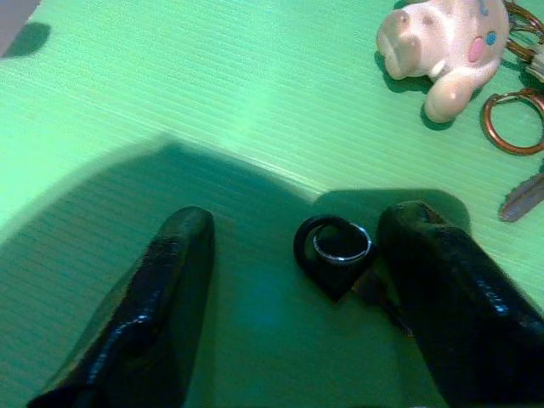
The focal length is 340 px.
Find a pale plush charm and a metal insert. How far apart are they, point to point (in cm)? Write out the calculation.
Pale plush charm: pixel (443, 47), depth ≈ 10.0 cm
Metal insert: pixel (334, 245), depth ≈ 10.1 cm
Gap across the image ≈ 6.6 cm
Depth gap = 10.1 - 10.0 = 0.1 cm
Total distance = √(gap across the image² + depth gap²) = √(6.6² + 0.1²) = 6.6 cm
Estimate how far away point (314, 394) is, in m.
0.09
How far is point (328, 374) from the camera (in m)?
0.09
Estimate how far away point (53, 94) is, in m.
0.12
